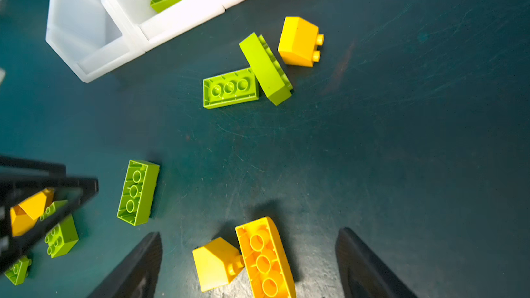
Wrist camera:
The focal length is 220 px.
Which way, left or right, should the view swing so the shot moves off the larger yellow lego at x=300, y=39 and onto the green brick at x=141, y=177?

left

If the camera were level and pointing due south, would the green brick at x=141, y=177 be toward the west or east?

east

